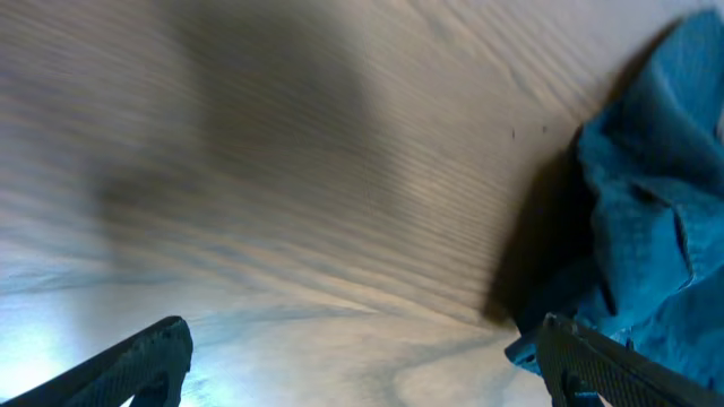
<question>Which is farther away in this picture, the spot at pixel (352,315) or the spot at pixel (60,321)?
[1] the spot at pixel (60,321)
[2] the spot at pixel (352,315)</question>
<answer>2</answer>
<question>what is distance of the spot at pixel (194,275) to the camera
[1] 17 centimeters
[2] 8 centimeters
[3] 35 centimeters
[4] 74 centimeters</question>
<answer>1</answer>
<question>Camera-to-spot at pixel (325,91) range?
[1] 20 centimeters
[2] 54 centimeters
[3] 33 centimeters
[4] 12 centimeters</question>
<answer>1</answer>
<question>What's the straight distance from the spot at pixel (60,321) over to the spot at pixel (246,19)?
[1] 15 centimeters
[2] 11 centimeters</question>
<answer>1</answer>
<question>distance from the spot at pixel (325,91) to the spot at pixel (401,372)?
[1] 12 centimeters
[2] 24 centimeters
[3] 17 centimeters</question>
<answer>3</answer>
<question>Give me the range from the camera to the spot at pixel (232,278).
[1] 17 centimeters
[2] 8 centimeters</question>
<answer>1</answer>
